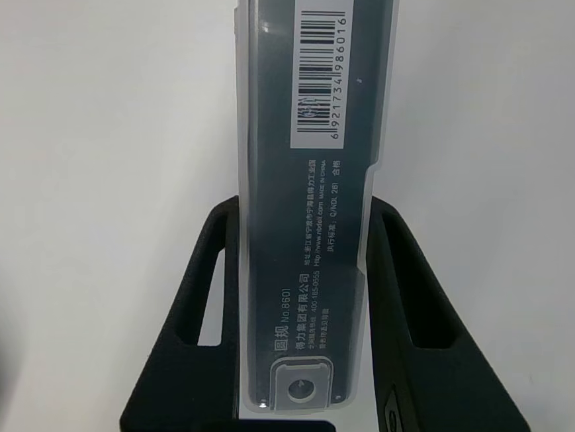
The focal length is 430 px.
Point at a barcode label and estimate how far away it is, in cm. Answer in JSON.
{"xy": [321, 130], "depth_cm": 10.8}
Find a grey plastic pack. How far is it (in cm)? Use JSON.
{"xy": [315, 35], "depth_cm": 10.0}
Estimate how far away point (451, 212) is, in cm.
16.9
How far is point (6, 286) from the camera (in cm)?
21.7
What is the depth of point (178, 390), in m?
0.08
